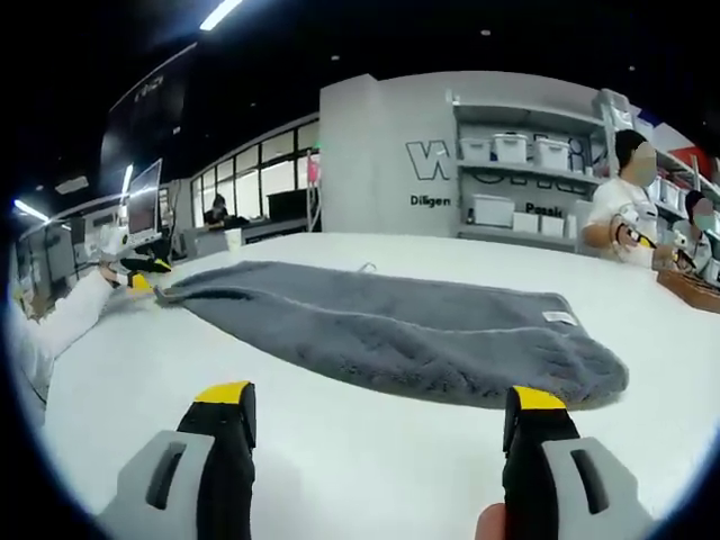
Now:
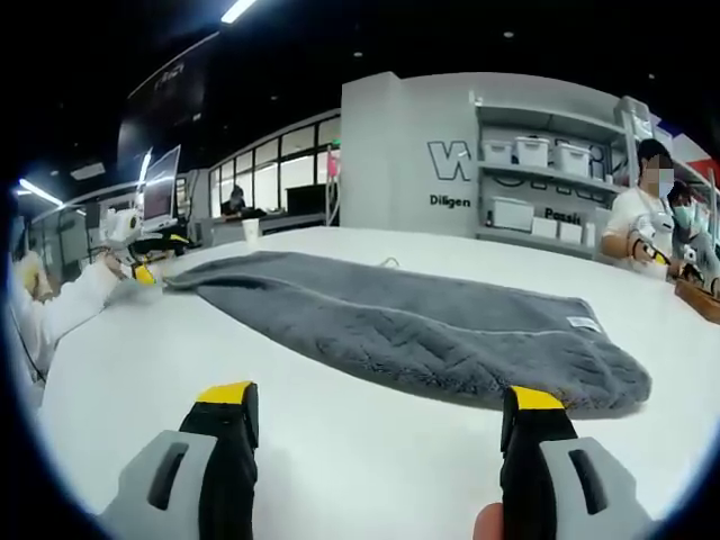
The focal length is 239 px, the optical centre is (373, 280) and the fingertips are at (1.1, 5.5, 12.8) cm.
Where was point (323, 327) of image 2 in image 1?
[305, 335]
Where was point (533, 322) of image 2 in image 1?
[507, 319]
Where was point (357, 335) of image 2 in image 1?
[335, 341]
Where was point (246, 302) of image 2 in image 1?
[233, 313]
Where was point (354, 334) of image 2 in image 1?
[333, 340]
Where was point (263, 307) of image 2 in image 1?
[249, 318]
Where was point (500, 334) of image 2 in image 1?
[471, 333]
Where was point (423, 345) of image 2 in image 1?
[395, 348]
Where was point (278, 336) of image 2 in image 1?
[264, 346]
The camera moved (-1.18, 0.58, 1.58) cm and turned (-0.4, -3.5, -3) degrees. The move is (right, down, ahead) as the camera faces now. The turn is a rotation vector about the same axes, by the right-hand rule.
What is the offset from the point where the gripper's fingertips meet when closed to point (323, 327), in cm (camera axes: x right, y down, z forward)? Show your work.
In image 1: (305, 335)
Lens distortion: small
With the camera's turn undone = (305, 335) rotated by (0.4, 3.5, 3) degrees = (318, 329)
Parallax in x = 318 - 323 = -5 px, too small to triangulate
Estimated depth ~ 22.8 cm
Right of the camera ~ -4.9 cm
Down from the camera ~ 4.6 cm
From the fingertips = (right, down, depth) - fingertips = (-4.9, 4.6, 22.8) - (1.1, 5.5, 12.8) = (-6.0, -0.9, 10.0) cm
If I closed now, would that point be between the fingertips? no
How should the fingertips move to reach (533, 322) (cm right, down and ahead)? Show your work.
In image 1: (507, 319)
Lens distortion: too large to triangulate
Estimated depth ~ 23.2 cm
Right of the camera ~ 18.8 cm
Down from the camera ~ 4.9 cm
From the fingertips = (right, down, depth) - fingertips = (18.8, 4.9, 23.2) - (1.1, 5.5, 12.8) = (17.7, -0.6, 10.4) cm
If I closed now, would that point be between the fingertips? no
